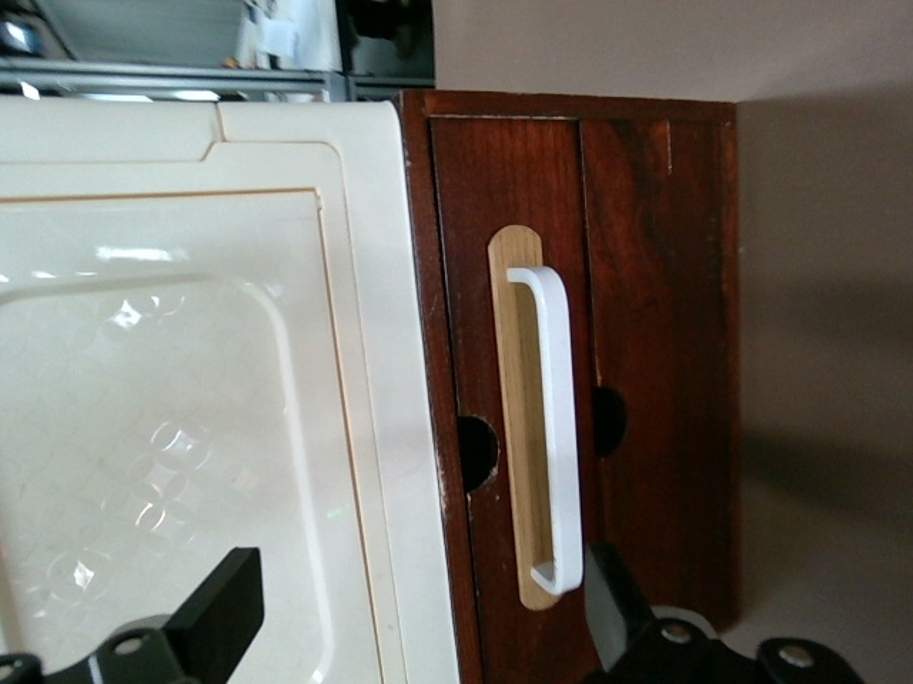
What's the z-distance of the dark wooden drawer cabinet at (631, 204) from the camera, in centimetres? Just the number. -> 30
